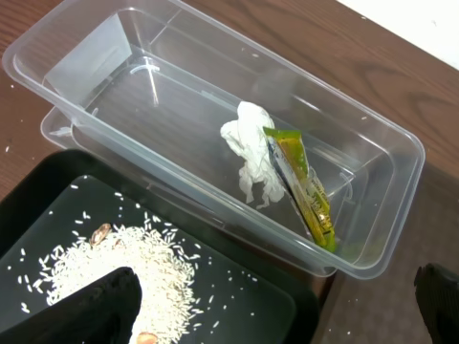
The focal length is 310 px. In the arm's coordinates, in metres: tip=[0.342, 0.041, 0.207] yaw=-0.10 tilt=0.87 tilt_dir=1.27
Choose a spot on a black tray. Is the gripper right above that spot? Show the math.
Black tray: pixel (255, 296)
Going straight down, the gripper lands at: (220, 293)
Offset right in the image ≈ 0.033 m
Offset up in the image ≈ -0.002 m
Image right, in the arm's axes = (cos(yaw), sin(yaw)) = (cos(-0.10), sin(-0.10)) = (0.995, -0.100)
Image up, in the arm's axes = (-sin(yaw), cos(yaw)) = (0.100, 0.995)
Move = offset right · image right + offset up · image up = 0.033 · (0.995, -0.100) + (-0.002) · (0.100, 0.995) = (0.033, -0.005) m
Goal = tip + move = (0.342, 0.041) + (0.033, -0.005) = (0.375, 0.036) m
Length of the move = √(0.033² + (-0.005)²) = 0.033 m
Lined up (within 0.02 m)? 0.033 ≥ 0.02, so no
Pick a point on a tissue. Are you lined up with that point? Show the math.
Tissue: pixel (252, 158)
Going straight down, the gripper lands at: (220, 293)
Offset right in the image ≈ 0.020 m
Offset up in the image ≈ 0.126 m
Image right, in the arm's axes = (cos(yaw), sin(yaw)) = (cos(-0.10), sin(-0.10)) = (0.995, -0.100)
Image up, in the arm's axes = (-sin(yaw), cos(yaw)) = (0.100, 0.995)
Move = offset right · image right + offset up · image up = 0.020 · (0.995, -0.100) + 0.126 · (0.100, 0.995) = (0.033, 0.123) m
Goal = tip + move = (0.342, 0.041) + (0.033, 0.123) = (0.375, 0.164) m
Length of the move = √(0.033² + 0.123²) = 0.127 m
Lined up (within 0.02 m)? 0.127 ≥ 0.02, so no
